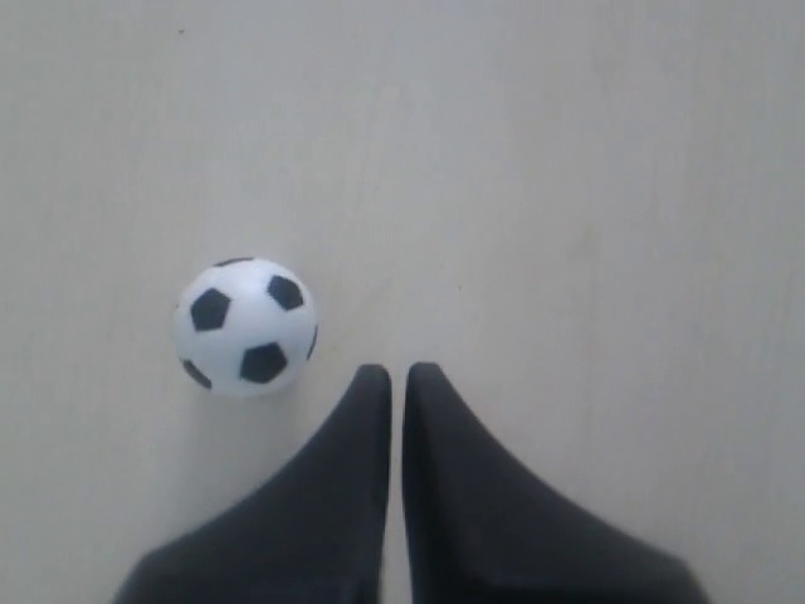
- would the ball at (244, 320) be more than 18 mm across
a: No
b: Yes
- b
